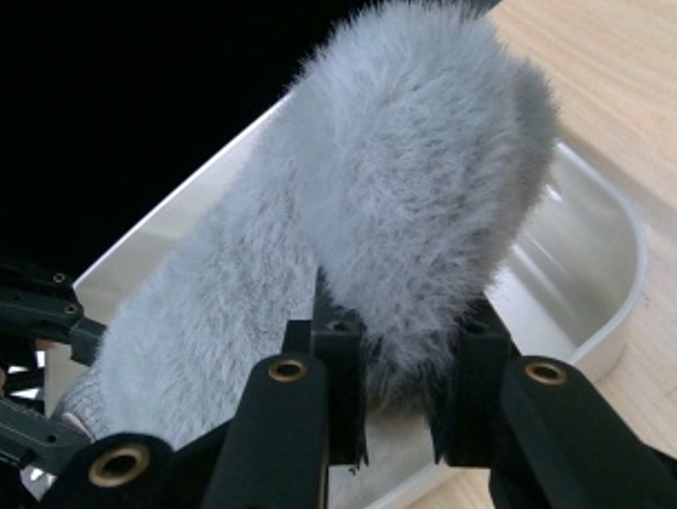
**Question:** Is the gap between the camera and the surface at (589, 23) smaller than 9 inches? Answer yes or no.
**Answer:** No.

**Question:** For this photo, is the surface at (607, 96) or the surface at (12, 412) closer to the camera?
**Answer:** The surface at (12, 412).

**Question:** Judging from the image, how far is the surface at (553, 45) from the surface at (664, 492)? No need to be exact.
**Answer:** Around 13 inches.

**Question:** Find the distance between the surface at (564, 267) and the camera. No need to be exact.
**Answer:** Around 10 inches.

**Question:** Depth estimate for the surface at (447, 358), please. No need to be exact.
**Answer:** Around 3 inches.

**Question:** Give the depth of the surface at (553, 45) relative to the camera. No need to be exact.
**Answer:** Around 13 inches.

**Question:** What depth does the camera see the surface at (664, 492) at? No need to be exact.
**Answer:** Around 2 inches.

